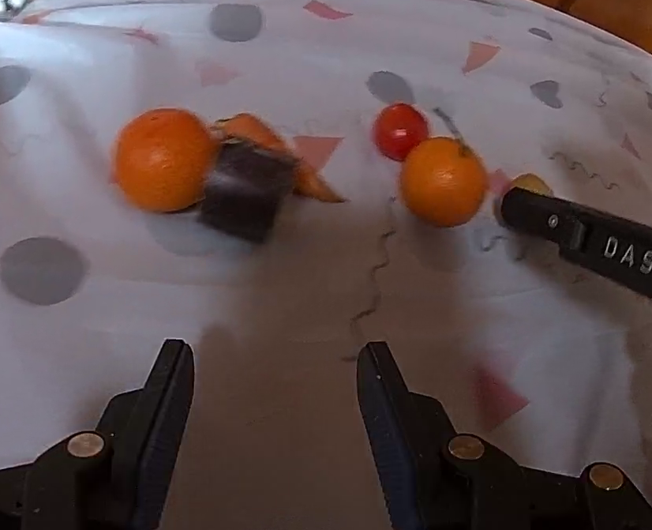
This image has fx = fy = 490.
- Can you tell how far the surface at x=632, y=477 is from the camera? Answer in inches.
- Looks like 6 inches.
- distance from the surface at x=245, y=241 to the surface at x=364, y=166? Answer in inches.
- ~3 inches
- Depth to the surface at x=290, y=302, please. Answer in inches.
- Estimated at 7 inches.
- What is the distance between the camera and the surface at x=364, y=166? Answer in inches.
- 9 inches, roughly.
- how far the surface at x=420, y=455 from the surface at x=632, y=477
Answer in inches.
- Just about 6 inches.
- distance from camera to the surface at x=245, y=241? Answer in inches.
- The surface at x=245, y=241 sits about 7 inches away.
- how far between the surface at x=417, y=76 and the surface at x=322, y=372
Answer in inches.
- Looks like 8 inches.
